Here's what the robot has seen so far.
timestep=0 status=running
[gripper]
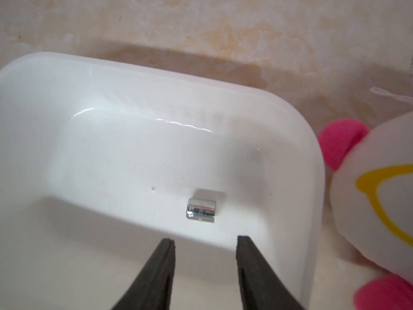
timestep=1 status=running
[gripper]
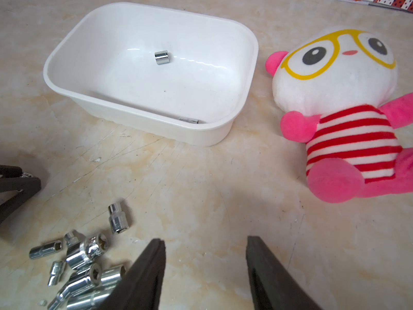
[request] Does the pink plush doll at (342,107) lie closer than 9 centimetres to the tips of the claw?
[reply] No
